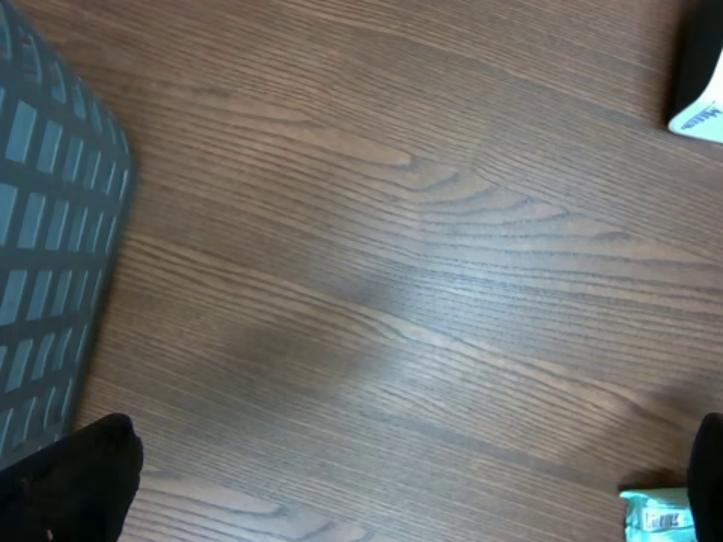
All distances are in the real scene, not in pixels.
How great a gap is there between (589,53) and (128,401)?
0.449 metres

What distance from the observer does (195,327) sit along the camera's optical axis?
37.1 centimetres

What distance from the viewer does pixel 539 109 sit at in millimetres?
382

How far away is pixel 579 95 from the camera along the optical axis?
1.257 feet

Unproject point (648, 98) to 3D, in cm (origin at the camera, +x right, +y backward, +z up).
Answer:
(23.4, -38.4, 14.0)

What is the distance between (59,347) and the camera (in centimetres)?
29.1

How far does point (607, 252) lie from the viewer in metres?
0.380

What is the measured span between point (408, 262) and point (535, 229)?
10.4 cm

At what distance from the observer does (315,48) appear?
0.379 metres

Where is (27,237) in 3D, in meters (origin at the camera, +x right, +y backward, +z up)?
(-0.153, -0.231, 0.016)

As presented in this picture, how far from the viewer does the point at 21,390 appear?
260 mm

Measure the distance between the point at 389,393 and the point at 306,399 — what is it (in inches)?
2.47

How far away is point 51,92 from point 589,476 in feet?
1.405

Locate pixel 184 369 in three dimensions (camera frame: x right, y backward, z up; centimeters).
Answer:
(-13.1, -37.0, -7.4)

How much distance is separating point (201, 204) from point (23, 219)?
15.5cm

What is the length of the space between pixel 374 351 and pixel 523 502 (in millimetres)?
166

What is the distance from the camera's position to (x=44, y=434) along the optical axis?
0.304 m

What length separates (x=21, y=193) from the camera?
0.718 feet
